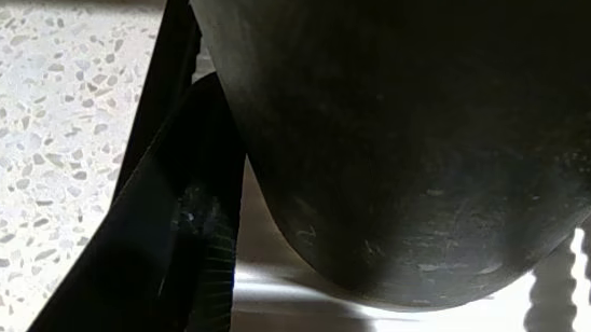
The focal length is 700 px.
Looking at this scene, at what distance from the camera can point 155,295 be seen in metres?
0.09

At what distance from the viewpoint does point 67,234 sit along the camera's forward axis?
20.6cm

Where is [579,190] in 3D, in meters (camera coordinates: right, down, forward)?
(0.036, 0.003, 0.087)

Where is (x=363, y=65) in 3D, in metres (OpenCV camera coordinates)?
(0.006, -0.009, 0.065)

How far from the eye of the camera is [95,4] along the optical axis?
247 millimetres

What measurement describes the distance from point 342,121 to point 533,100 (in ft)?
0.07

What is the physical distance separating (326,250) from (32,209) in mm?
123

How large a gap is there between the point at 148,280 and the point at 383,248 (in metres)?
0.03

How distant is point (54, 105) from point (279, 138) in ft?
0.51

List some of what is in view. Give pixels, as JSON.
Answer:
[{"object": "cup", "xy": [434, 1]}]

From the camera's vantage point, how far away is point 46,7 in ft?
0.81

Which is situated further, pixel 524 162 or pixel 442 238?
pixel 442 238

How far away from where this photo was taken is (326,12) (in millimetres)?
60

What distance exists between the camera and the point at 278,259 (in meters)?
0.13

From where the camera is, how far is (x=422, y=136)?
7.2cm

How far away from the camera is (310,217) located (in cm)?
10.7
